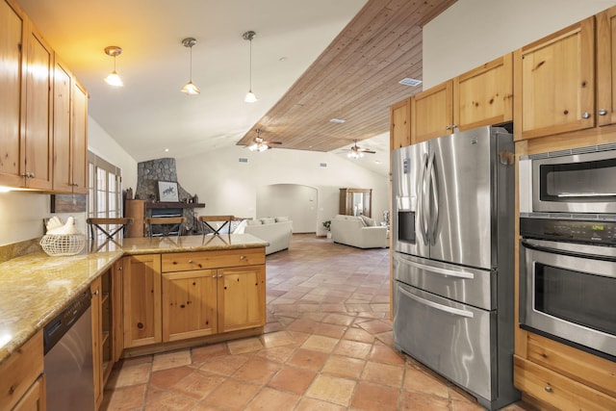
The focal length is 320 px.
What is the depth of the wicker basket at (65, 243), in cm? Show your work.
Edge pixels: (40, 245), (85, 244)
Actual span ≈ 32.5 cm
Span in the image = √((85 - 40)² + (245 - 244)²) = 45 px
Depth = focal length · actual span / span in the image = 320 · 32.5 / 45 = 231.1 cm
